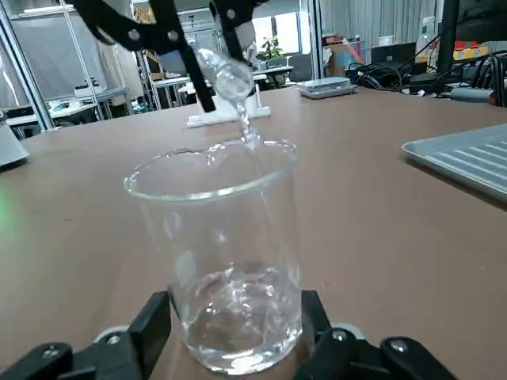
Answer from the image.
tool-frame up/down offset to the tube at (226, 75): up 13 centimetres
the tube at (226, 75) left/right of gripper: left
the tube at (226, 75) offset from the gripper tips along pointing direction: 9 centimetres
